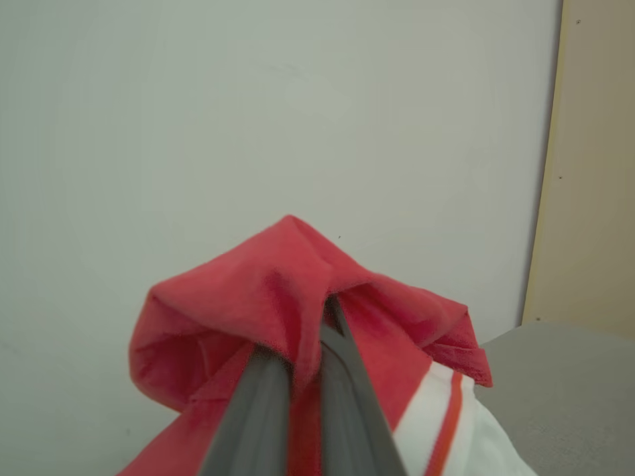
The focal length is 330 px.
The surface at (356, 155) or the surface at (202, 125): which one is nearer the camera?
Options: the surface at (356, 155) | the surface at (202, 125)
the surface at (202, 125)
What's the distance to the surface at (45, 39) from the camera position?
Options: 15.9 centimeters | 4.2 centimeters | 30.9 centimeters | 8.2 centimeters
30.9 centimeters
The surface at (131, 234) is how far from the camera?
Options: 35.9 centimeters | 53.4 centimeters | 24.1 centimeters
35.9 centimeters
how far apart the surface at (131, 234) and the surface at (149, 25)
Options: 10.3 centimeters | 22.4 centimeters
22.4 centimeters
What distance separates the surface at (47, 287) from the surface at (356, 155)?
Options: 113.9 centimeters | 43.9 centimeters | 70.7 centimeters | 183.4 centimeters
43.9 centimeters
